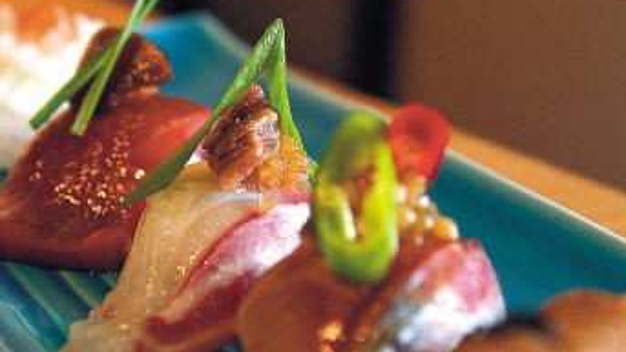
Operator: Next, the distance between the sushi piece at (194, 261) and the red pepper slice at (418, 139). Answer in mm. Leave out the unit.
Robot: 45
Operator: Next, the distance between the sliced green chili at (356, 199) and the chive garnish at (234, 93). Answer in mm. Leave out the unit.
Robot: 46
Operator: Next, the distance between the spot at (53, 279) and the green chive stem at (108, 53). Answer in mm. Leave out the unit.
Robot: 44
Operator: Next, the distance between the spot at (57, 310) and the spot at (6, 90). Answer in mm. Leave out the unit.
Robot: 88
